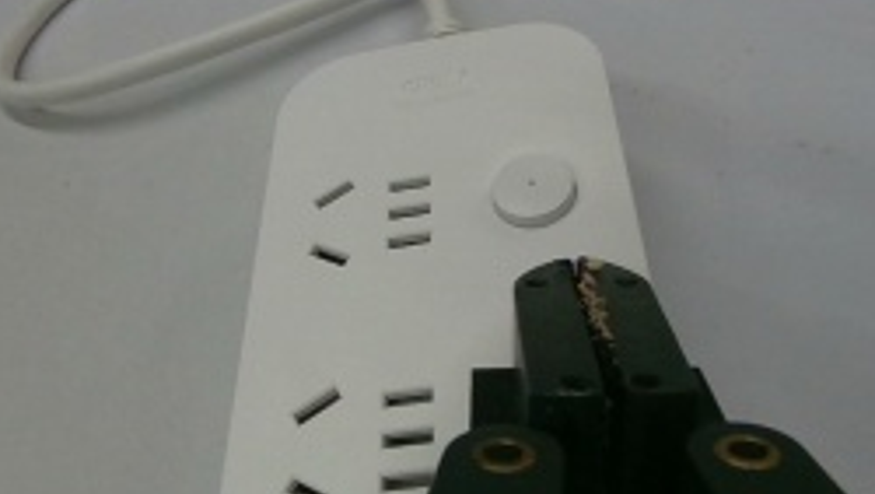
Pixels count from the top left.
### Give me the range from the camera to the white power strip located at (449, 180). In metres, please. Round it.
0.14 metres.

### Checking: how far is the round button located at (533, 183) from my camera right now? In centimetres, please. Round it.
13 centimetres.

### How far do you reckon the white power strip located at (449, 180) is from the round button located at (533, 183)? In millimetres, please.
16 millimetres.

